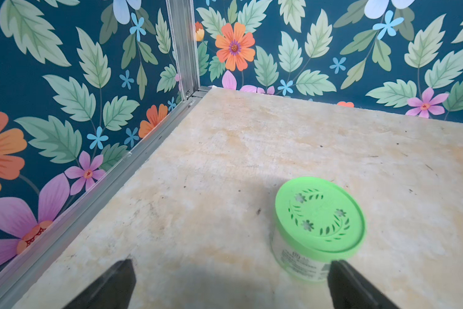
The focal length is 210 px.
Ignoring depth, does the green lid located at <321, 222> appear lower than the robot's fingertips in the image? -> no
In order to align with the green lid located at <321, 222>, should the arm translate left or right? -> right
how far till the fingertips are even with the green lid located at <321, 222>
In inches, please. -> 2.3
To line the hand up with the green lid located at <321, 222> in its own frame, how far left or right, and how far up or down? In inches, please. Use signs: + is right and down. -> (2.6, 1.2)
